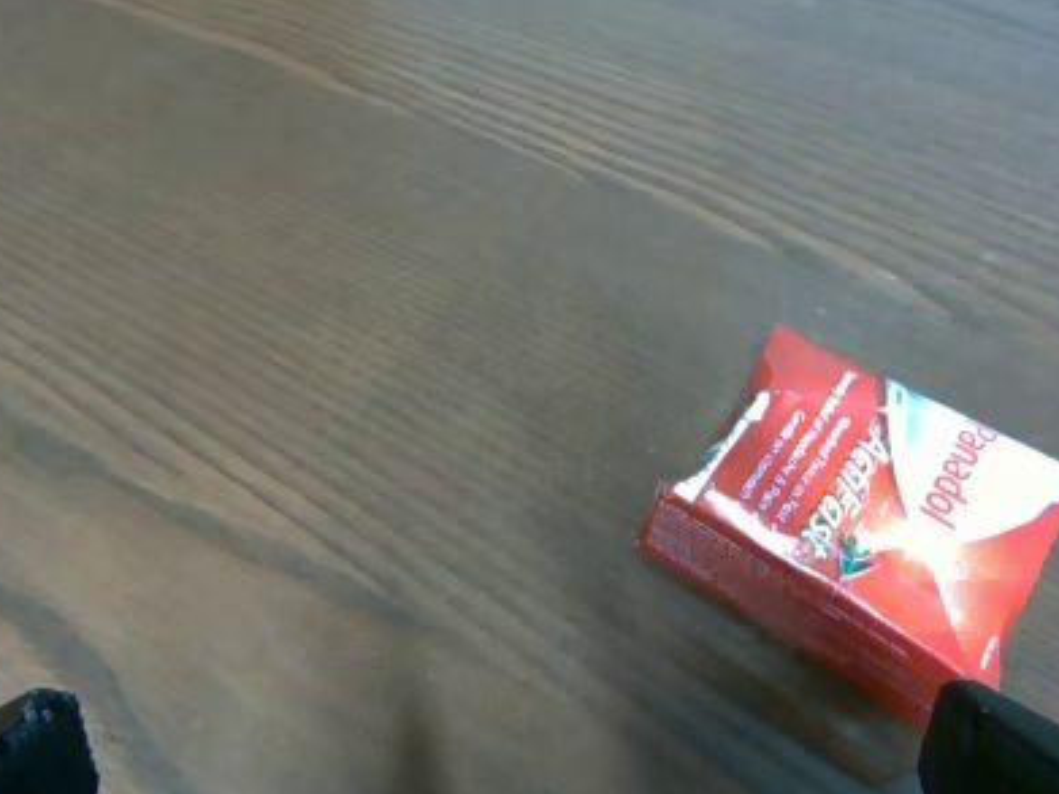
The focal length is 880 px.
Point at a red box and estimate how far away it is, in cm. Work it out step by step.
Pixel: (862, 518)
Edges: (711, 453), (1019, 607)
Size in pixels = √((1019 - 711)² + (607 - 453)²) = 344 px
True size ≈ 7.5 cm
Depth = focal length × true size / size in pixels = 880 × 7.5 / 344 = 19.2 cm
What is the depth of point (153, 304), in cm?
29.2
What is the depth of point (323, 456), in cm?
25.5
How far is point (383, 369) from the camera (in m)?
0.28
